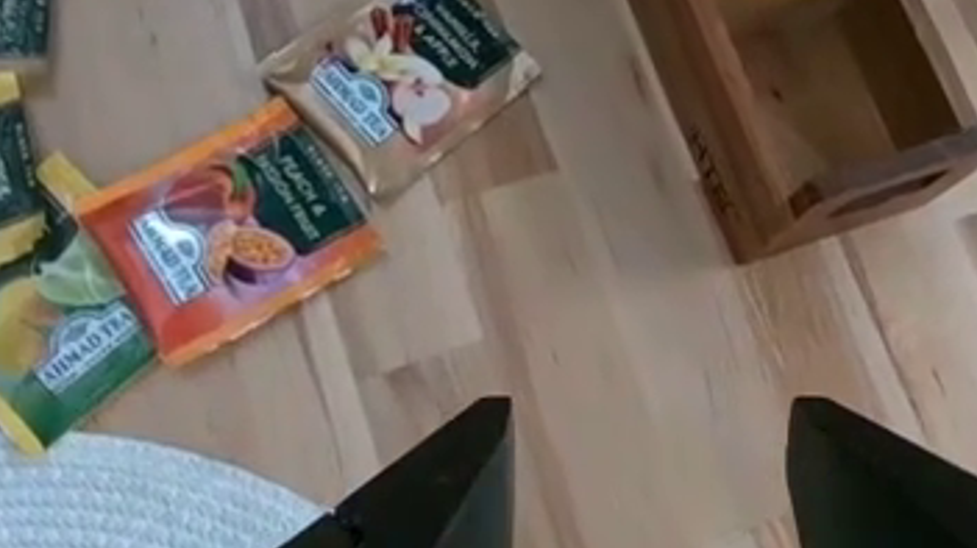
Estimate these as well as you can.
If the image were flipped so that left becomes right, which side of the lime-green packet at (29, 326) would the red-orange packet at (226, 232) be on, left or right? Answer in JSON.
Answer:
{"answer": "left"}
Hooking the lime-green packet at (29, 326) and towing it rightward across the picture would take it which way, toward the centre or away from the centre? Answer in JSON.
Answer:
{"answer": "toward the centre"}
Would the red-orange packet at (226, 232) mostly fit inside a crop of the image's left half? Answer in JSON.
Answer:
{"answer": "yes"}
